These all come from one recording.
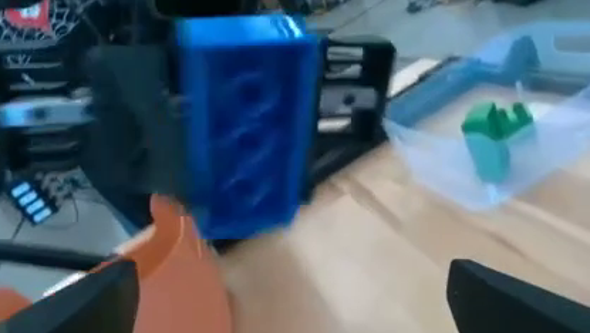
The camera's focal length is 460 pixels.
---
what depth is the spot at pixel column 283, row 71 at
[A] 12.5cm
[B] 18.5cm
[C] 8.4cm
A
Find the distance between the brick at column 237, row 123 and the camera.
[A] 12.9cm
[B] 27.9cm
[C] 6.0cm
A
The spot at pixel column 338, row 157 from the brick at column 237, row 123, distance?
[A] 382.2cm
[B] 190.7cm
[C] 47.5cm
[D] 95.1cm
C
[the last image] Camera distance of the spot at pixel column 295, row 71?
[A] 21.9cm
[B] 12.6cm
B
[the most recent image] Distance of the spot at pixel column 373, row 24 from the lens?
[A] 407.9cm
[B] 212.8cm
A
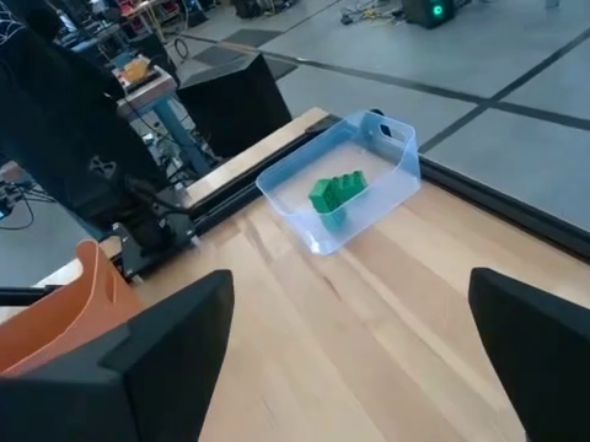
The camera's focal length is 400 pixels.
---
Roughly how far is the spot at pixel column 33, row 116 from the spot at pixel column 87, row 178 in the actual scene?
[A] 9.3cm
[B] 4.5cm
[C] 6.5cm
A
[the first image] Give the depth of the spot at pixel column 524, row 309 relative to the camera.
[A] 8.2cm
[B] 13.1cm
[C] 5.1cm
A
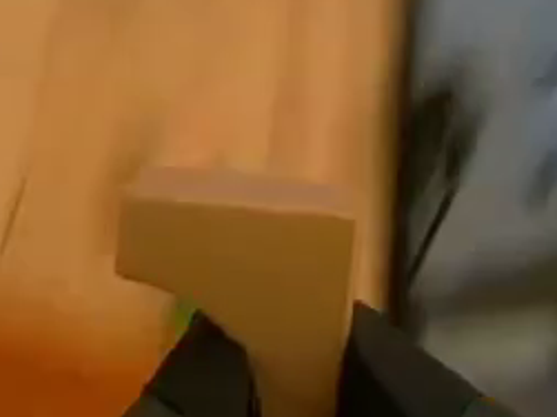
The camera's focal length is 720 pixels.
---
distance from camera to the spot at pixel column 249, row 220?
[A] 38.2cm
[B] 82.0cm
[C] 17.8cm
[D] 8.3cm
D
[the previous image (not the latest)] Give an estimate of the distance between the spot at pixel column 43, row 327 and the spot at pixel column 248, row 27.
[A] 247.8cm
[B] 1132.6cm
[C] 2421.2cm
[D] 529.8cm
D
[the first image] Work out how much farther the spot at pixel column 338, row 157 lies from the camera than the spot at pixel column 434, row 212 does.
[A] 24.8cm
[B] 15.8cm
B
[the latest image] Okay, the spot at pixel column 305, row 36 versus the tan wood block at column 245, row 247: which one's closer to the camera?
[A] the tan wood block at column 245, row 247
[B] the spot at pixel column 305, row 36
A
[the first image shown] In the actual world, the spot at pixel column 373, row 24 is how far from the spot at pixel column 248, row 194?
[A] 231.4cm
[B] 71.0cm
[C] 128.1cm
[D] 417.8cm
D
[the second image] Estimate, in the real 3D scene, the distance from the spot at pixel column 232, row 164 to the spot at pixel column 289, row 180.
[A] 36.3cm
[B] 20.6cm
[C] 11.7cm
B
